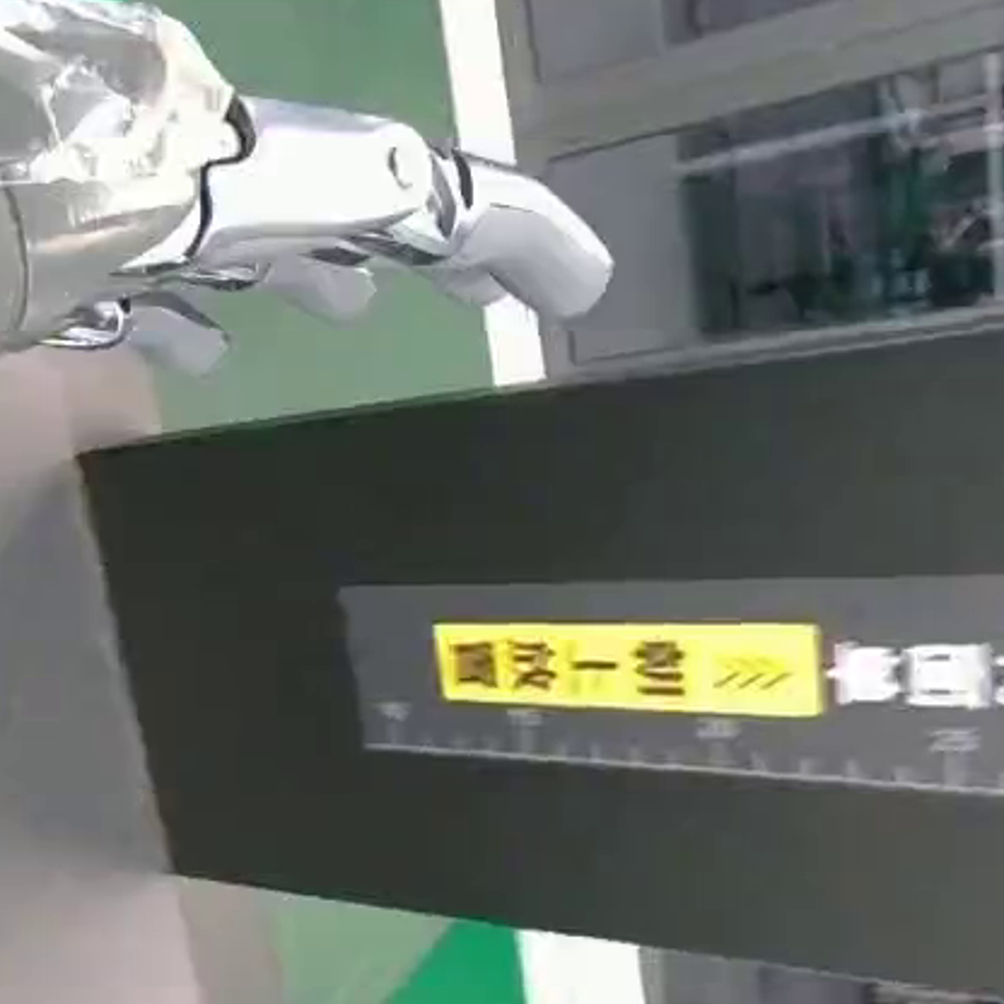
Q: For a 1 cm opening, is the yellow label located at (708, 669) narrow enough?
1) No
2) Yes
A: 1)
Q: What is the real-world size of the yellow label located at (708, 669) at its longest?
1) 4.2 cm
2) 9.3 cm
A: 2)
